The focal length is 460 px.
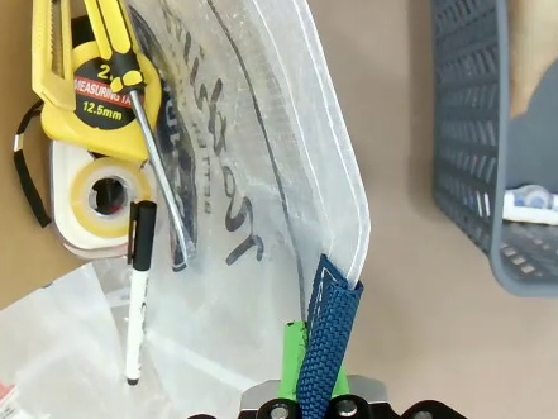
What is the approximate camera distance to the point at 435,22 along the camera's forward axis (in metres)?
0.29

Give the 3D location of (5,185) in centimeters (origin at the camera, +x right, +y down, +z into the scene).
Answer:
(-13.2, -1.4, 19.7)

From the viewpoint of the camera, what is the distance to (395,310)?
1.071ft

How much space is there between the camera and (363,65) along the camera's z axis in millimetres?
306

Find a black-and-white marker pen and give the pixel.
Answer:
[138,300]

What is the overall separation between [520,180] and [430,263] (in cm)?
9.2

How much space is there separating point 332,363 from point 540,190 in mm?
266

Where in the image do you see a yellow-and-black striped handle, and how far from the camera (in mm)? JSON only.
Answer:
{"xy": [101, 3], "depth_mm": 184}

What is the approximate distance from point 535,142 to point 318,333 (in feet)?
0.89

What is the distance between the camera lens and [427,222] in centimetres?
31.7

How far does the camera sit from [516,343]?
32.5 cm

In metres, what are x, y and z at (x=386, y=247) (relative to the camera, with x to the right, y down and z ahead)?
(0.077, 0.026, 0.321)

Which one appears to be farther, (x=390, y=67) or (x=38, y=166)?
(x=390, y=67)

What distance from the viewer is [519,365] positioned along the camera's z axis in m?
0.33

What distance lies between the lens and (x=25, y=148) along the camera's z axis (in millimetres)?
208

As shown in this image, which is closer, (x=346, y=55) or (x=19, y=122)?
(x=19, y=122)

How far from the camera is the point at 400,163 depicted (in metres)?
0.31

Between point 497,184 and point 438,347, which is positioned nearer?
point 497,184

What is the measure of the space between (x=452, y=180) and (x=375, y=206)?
0.235ft
